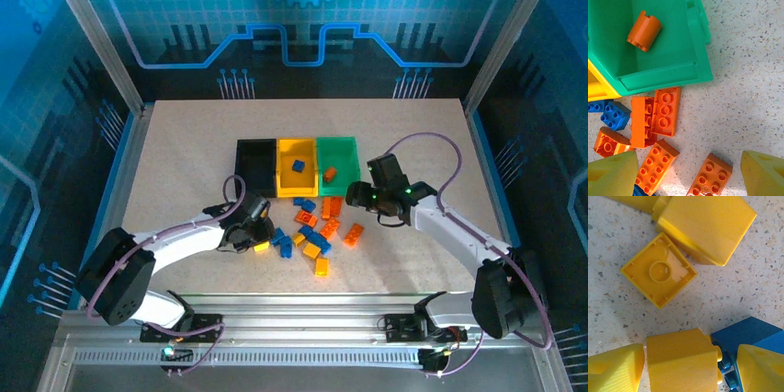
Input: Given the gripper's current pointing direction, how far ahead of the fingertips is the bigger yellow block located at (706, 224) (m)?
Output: about 0.012 m
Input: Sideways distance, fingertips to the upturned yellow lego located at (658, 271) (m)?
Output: 0.019 m left
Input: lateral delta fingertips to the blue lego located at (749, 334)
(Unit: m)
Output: 0.041 m right
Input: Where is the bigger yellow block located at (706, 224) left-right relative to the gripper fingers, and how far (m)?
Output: 0.007 m right
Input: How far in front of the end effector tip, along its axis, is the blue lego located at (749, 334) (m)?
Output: about 0.018 m
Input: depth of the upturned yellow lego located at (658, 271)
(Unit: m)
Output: about 0.092 m
